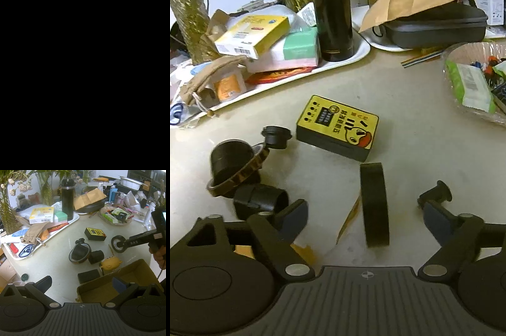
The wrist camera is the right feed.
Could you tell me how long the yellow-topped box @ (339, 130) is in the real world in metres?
0.086
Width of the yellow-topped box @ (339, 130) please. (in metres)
0.059
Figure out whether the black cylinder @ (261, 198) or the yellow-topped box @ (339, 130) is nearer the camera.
black cylinder
